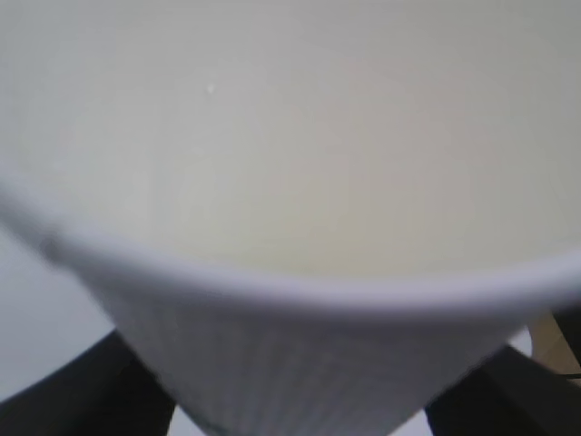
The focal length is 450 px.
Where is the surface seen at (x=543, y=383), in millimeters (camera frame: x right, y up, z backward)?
(41, -30, -74)

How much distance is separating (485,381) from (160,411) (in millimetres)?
65

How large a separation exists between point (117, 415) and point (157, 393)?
0.020 m

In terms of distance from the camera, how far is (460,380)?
0.278 ft

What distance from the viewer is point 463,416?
3.31 inches

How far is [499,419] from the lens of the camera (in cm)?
6.9

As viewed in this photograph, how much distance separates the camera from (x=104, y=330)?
33.9 centimetres

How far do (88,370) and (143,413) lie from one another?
15 millimetres

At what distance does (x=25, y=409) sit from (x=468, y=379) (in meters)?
0.074

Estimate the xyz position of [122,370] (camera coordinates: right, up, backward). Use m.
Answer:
(-0.030, -0.029, -0.080)

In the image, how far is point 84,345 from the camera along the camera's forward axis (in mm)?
328

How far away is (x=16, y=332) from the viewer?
1.091 ft

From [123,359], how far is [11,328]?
315mm

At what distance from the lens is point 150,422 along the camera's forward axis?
90mm

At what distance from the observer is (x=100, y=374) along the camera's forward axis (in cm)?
7.8

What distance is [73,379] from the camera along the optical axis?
77mm

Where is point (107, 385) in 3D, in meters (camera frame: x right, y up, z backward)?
(-0.031, -0.030, -0.075)
